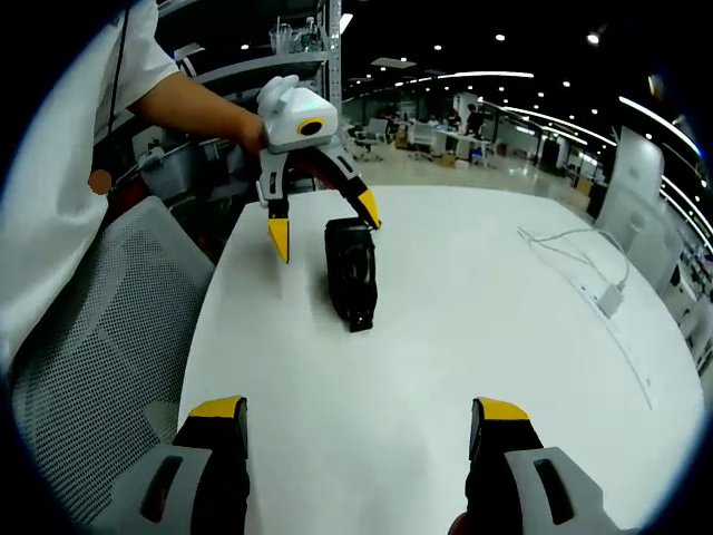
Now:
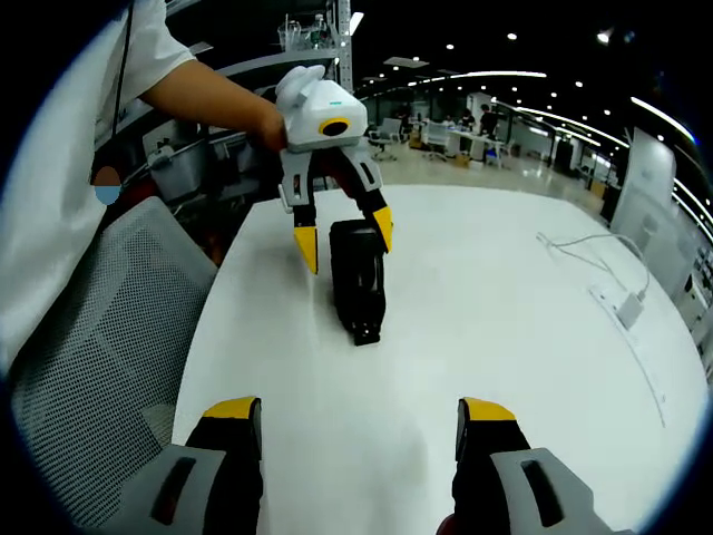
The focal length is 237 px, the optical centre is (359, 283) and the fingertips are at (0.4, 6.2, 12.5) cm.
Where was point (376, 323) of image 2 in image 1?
[369, 310]
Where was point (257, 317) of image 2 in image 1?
[254, 314]
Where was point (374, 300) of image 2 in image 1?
[367, 289]
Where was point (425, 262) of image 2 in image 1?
[413, 258]
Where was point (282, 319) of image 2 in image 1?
[277, 315]
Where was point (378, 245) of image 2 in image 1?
[371, 241]
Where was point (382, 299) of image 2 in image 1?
[374, 289]
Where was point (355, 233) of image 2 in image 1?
[349, 230]
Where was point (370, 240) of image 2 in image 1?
[362, 235]
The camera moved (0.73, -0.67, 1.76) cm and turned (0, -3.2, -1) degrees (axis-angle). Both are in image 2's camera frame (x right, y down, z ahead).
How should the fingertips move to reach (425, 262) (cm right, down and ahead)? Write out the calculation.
Match in image 1: (413, 258)
Lens distortion: small
With the camera's turn undone = (413, 258) rotated by (0, 3.2, 1) degrees = (428, 259)
Shift in x = 428 - 425 = 3 px, too small to triangulate
Depth by eye ≈ 30.6 cm
Right of the camera ≈ 8.8 cm
Down from the camera ≈ -2.8 cm
From the fingertips = (right, down, depth) - fingertips = (8.8, -2.8, 30.6) - (0.4, 6.2, 12.5) = (8.4, -9.0, 18.1) cm
Between the fingers? no
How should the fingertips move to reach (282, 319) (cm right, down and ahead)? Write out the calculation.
Match in image 1: (277, 315)
Lens distortion: small
With the camera's turn undone = (277, 315) rotated by (0, 3.2, 1) degrees = (291, 313)
Shift in x = 291 - 282 = 9 px, too small to triangulate
Depth by eye ≈ 24.0 cm
Right of the camera ≈ -8.1 cm
Down from the camera ≈ 3.8 cm
From the fingertips = (right, down, depth) - fingertips = (-8.1, 3.8, 24.0) - (0.4, 6.2, 12.5) = (-8.5, -2.4, 11.5) cm
Between the fingers? no
